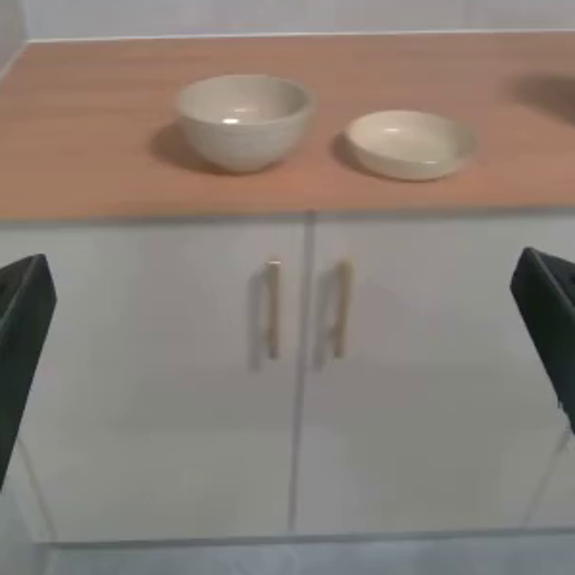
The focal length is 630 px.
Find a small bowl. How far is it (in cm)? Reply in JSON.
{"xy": [227, 137], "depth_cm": 59.4}
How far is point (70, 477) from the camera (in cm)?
91.0
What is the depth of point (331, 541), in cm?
113.4
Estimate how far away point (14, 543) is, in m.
0.944
